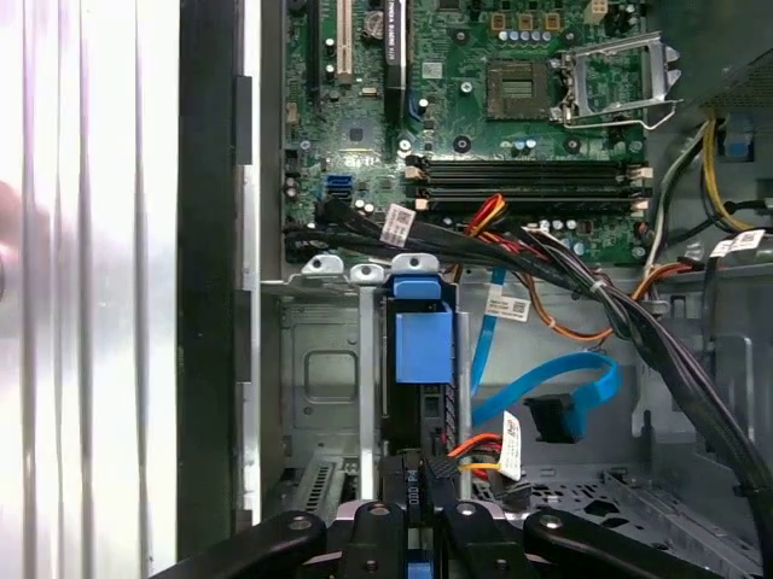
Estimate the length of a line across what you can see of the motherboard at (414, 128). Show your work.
Real span ≈ 24.0 cm
Edge pixels: (285, 126), (644, 133)
Span in the image = √((644 - 285)² + (133 - 126)²) = 359 px
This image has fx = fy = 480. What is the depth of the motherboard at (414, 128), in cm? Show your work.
Distance = focal length × real span / span in the image = 480 × 24.0 / 359 = 32.1 cm
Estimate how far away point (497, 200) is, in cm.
26.0
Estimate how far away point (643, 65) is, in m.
0.31
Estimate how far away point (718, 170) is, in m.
0.33
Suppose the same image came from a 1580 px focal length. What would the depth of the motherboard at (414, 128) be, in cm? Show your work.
Distance = focal length × real span / span in the image = 1580 × 24.0 / 359 = 105.6 cm
